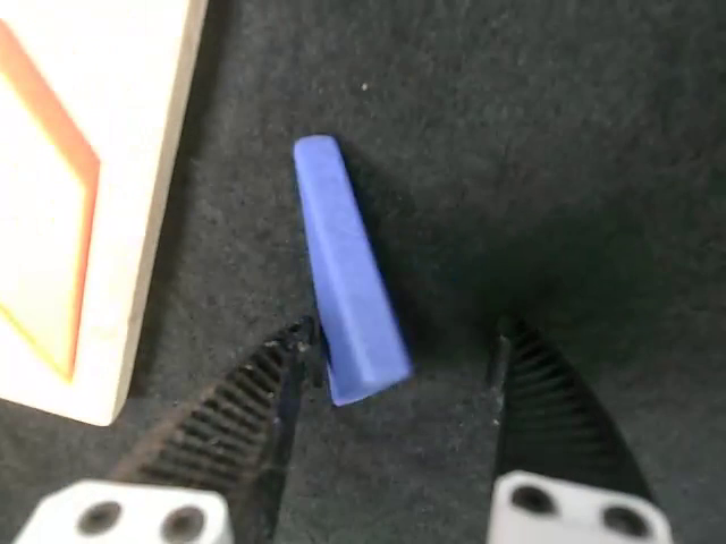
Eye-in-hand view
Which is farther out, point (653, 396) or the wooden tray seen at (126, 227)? point (653, 396)
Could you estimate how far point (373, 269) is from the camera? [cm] approximately 9.6 centimetres
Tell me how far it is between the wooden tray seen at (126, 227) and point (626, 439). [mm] approximately 127 millimetres
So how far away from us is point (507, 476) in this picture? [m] approximately 0.080 metres
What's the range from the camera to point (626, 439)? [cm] approximately 13.0 centimetres
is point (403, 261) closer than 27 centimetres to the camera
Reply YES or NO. YES
